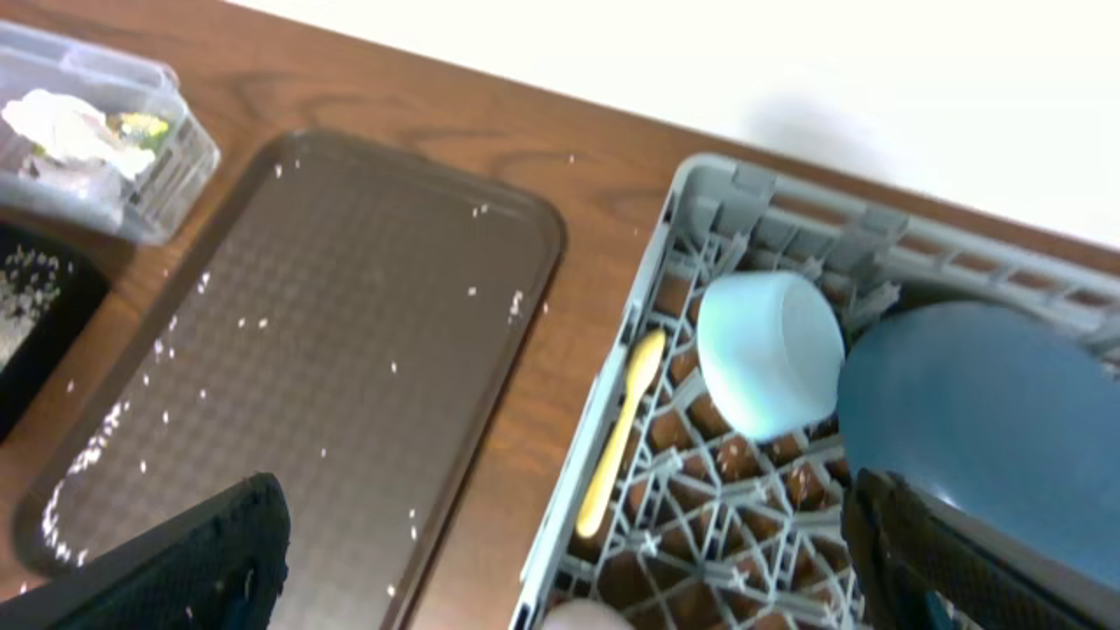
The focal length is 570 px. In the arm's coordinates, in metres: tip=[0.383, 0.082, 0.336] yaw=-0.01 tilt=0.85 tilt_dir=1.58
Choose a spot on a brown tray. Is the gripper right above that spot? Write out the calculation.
Brown tray: at (321, 356)
Going straight down, the gripper lands at: (561, 551)
Offset right in the picture ≈ -0.198 m
Offset up in the picture ≈ 0.148 m
Picture right, in the arm's axes = (cos(yaw), sin(yaw)) = (cos(-0.01), sin(-0.01)) = (1.000, -0.010)
Picture up, in the arm's axes = (-sin(yaw), cos(yaw)) = (0.010, 1.000)
Move = offset right × picture right + offset up × picture up = -0.198 × (1.000, -0.010) + 0.148 × (0.010, 1.000) = (-0.197, 0.150) m
Target = tip + move = (0.383, 0.082) + (-0.197, 0.150) = (0.186, 0.232) m
Length of the move = √((-0.197)² + 0.150²) = 0.248 m
Lined up (within 0.02 m)? 0.248 ≥ 0.02, so no
